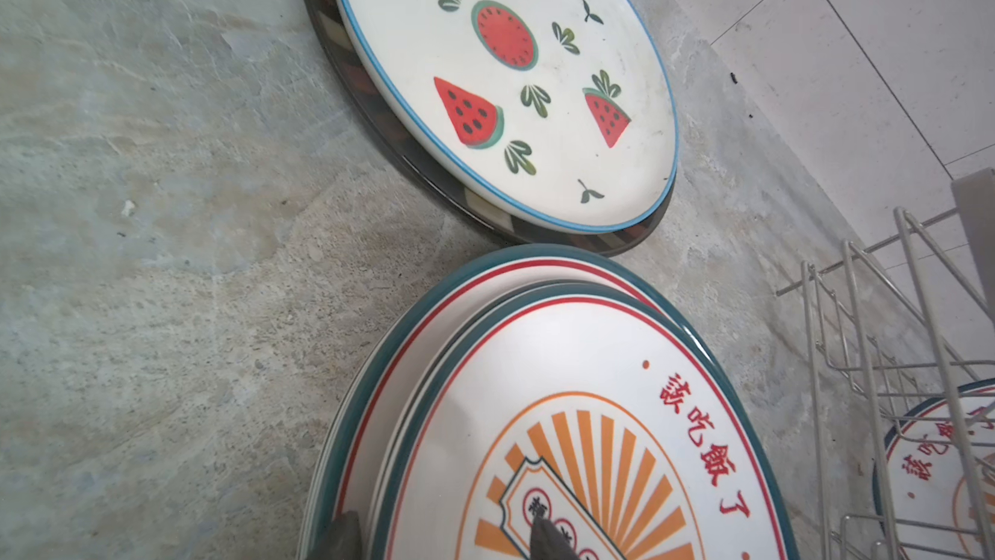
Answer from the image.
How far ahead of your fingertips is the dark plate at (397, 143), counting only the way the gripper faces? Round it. 9 centimetres
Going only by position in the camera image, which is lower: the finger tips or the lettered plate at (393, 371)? The finger tips
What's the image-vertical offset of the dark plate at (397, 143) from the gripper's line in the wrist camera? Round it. 7 centimetres up
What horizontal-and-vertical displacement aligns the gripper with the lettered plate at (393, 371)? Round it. 1 centimetre left, then 2 centimetres up
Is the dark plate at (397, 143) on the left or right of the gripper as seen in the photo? Left
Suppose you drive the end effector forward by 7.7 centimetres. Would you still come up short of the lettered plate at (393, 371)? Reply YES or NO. NO
